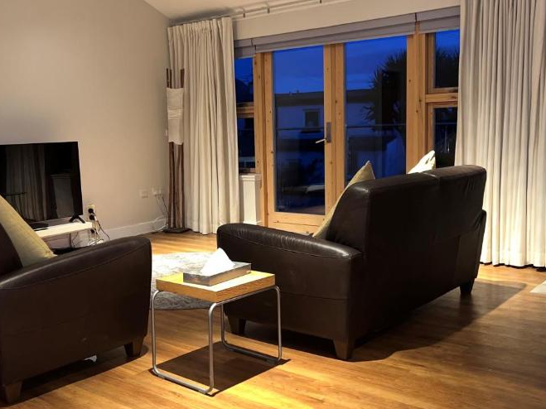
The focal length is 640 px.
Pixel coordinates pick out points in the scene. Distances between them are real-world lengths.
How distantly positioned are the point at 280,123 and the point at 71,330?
4.55 meters

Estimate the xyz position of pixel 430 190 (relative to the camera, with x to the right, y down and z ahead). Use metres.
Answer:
(0.86, -0.08, 3.58)

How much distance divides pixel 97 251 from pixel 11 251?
39 centimetres

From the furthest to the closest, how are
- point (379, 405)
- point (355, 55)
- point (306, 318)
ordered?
1. point (355, 55)
2. point (306, 318)
3. point (379, 405)

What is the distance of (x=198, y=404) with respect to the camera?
280 cm

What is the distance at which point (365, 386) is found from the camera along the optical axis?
296cm

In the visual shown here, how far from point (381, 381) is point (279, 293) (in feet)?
2.16

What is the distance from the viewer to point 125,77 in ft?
22.8

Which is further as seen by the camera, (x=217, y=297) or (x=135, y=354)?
(x=135, y=354)

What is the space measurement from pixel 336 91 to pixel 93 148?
2.61 meters

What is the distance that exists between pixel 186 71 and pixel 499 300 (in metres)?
4.41

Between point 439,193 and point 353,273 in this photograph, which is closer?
point 353,273

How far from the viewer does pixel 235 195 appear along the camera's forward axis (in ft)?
23.4

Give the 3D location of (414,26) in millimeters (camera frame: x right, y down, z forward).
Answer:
(1279, -1611, 5876)

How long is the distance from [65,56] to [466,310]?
4494 millimetres

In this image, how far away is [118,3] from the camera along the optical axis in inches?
268

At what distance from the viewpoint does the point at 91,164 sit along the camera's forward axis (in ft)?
21.8

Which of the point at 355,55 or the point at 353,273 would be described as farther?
the point at 355,55

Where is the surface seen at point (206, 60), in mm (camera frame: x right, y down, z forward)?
(-742, -1616, 7092)

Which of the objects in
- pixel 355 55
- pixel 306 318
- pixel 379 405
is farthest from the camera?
pixel 355 55

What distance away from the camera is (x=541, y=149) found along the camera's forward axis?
5.16 meters

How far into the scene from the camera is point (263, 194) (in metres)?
7.22

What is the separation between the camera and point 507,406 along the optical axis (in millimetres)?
2747
